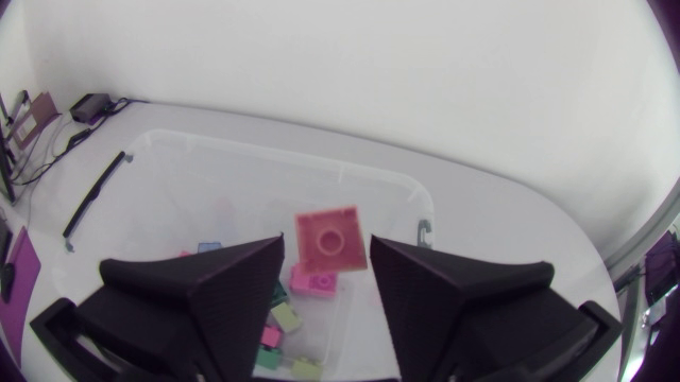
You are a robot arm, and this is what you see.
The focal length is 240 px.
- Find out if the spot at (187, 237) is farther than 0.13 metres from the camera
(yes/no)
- yes
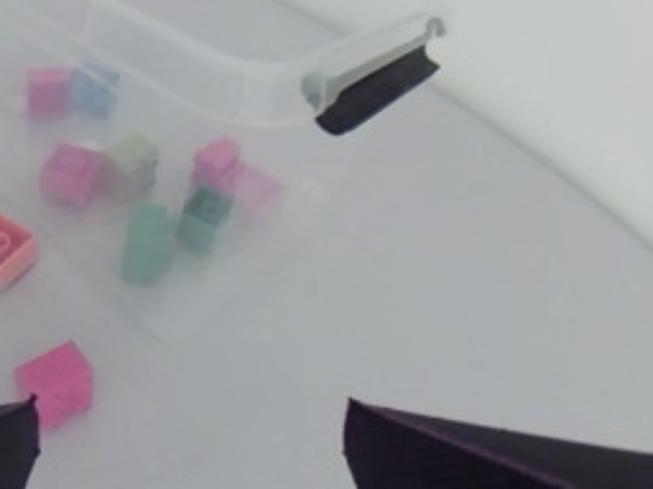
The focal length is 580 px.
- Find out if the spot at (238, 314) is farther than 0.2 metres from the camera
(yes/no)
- yes
